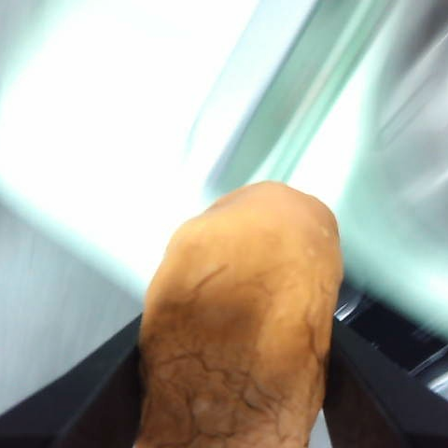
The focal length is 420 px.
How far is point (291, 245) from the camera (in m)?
0.090
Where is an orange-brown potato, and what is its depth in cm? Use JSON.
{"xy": [243, 291], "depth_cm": 8.8}
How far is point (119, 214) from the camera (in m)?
0.241
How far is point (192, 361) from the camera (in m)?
0.087
